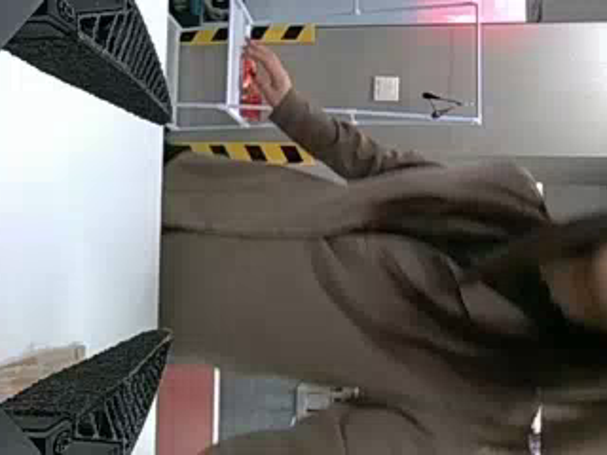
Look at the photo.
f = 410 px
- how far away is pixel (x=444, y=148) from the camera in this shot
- about 77.4 inches
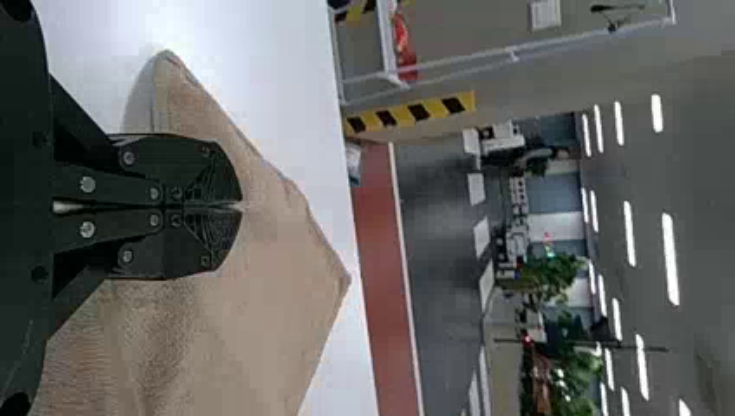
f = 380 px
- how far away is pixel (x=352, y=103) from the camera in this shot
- about 84.5 inches
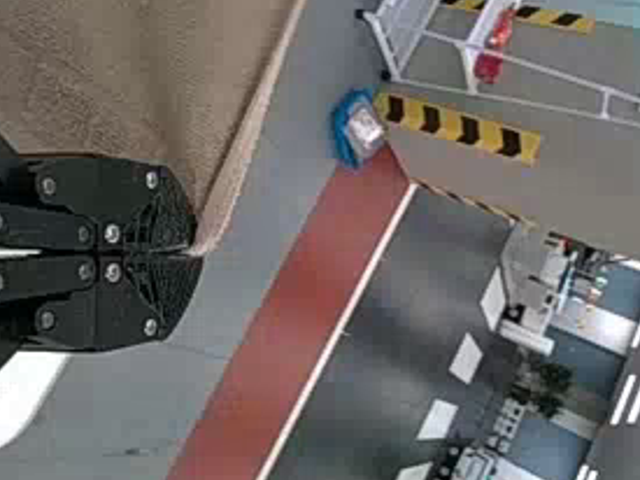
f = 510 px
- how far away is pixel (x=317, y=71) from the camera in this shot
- about 78.0 inches
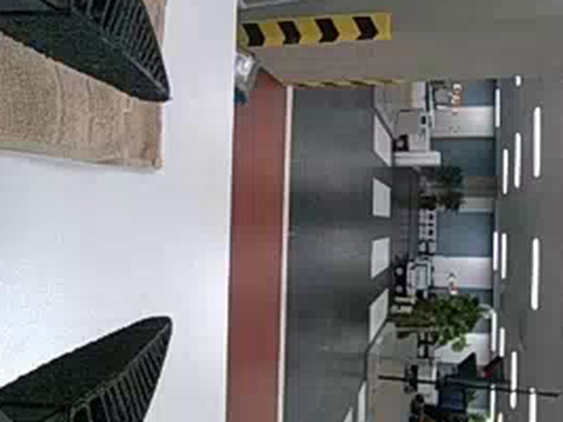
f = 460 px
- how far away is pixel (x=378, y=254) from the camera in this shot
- about 287.3 inches
